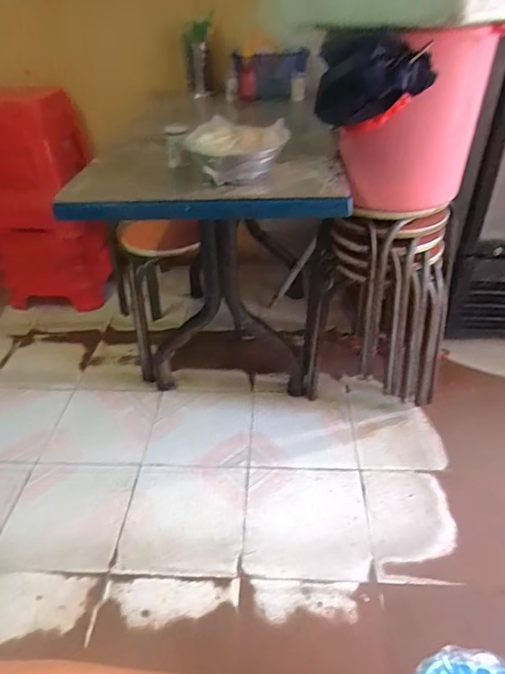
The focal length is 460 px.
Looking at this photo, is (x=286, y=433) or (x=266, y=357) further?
(x=266, y=357)

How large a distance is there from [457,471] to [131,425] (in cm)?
94.9

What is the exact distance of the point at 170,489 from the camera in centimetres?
123.2

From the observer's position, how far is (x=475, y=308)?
5.151 ft

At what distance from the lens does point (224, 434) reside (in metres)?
1.360

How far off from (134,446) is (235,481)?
32.9 centimetres

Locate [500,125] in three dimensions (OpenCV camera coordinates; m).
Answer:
(0.646, -0.552, 1.208)

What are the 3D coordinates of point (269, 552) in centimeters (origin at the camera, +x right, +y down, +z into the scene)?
(4.0, 50.1, 108.0)

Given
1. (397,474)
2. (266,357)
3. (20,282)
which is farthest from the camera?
(20,282)

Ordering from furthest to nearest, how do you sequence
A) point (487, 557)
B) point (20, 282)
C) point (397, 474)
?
1. point (20, 282)
2. point (397, 474)
3. point (487, 557)

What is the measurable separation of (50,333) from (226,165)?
122.5 cm

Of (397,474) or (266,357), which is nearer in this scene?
(397,474)

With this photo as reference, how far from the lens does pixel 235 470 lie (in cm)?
126.3

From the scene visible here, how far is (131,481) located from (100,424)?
244 millimetres

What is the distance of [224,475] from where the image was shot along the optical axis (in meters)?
1.254

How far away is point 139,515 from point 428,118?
1.119 m

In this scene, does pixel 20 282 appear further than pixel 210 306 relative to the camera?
Yes

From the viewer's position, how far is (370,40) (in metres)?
0.826

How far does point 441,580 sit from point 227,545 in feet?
1.571

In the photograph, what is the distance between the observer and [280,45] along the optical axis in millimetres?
1395

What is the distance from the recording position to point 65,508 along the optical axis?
3.962ft

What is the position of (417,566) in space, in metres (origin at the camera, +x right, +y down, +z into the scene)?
(0.369, 0.513, 1.038)

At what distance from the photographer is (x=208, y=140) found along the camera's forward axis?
917 millimetres
